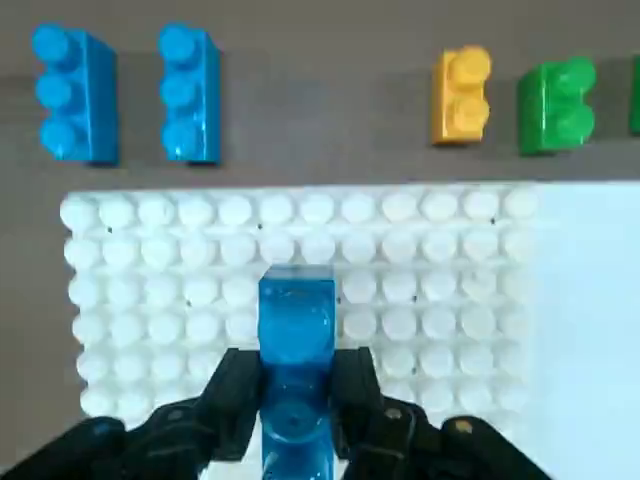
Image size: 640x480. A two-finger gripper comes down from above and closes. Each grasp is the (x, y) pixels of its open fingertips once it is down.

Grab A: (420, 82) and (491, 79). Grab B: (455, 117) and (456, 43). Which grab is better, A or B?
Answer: A

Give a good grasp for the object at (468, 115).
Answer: [[423, 100], [487, 99]]

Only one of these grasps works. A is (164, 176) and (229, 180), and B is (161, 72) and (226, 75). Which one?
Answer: B

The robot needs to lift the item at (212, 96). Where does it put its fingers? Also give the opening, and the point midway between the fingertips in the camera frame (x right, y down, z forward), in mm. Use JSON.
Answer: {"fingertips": [[154, 92], [234, 105]], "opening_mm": 63, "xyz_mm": [-100, -113, 300]}

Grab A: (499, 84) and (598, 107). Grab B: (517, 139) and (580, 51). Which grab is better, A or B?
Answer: A

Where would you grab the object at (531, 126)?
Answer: [[503, 89], [596, 131]]

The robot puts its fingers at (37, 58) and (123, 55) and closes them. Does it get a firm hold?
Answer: Yes

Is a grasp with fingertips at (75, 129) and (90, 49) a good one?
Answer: No

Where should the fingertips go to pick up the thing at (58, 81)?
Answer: [[35, 101], [130, 89]]

